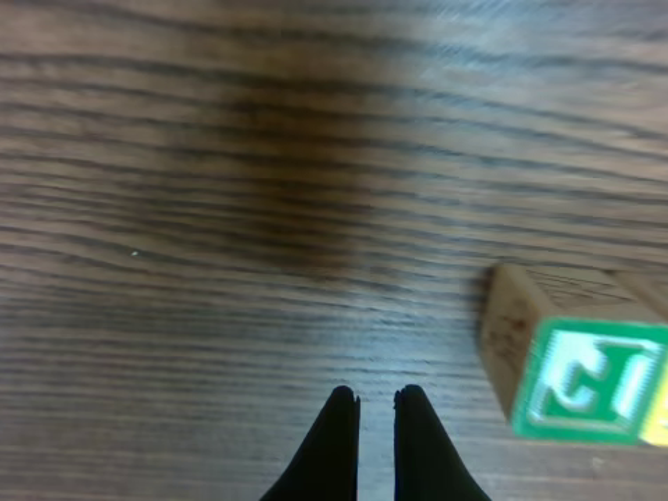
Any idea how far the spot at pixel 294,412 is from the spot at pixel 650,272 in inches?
4.1 in

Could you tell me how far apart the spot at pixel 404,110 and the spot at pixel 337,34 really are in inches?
0.9 in

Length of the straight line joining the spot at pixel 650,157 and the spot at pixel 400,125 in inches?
2.4 in

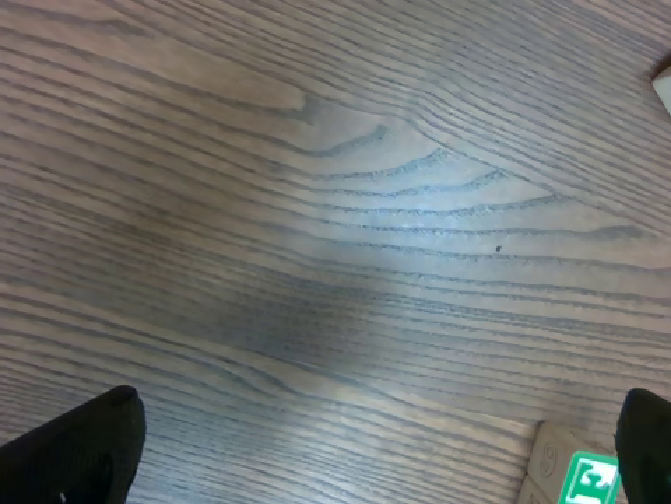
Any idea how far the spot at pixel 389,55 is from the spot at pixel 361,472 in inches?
8.0 in

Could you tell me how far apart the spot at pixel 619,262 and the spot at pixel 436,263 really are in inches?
4.0 in

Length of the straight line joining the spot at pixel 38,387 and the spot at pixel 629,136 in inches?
12.2 in

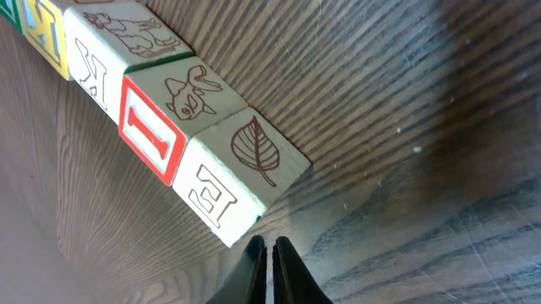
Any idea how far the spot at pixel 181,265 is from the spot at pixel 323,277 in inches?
5.2 in

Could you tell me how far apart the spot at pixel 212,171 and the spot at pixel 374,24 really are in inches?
2.3 in

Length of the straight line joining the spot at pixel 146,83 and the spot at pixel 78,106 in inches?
5.6 in

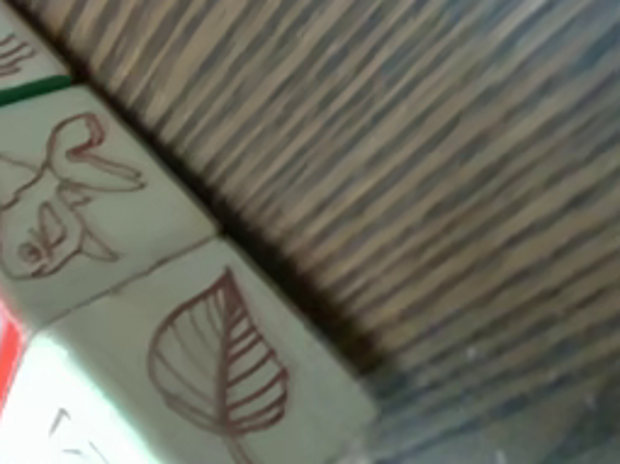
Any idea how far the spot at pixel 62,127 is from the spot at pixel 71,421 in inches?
1.6 in

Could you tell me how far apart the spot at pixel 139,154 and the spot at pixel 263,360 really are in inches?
1.3 in

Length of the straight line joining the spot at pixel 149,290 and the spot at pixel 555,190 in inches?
2.0 in

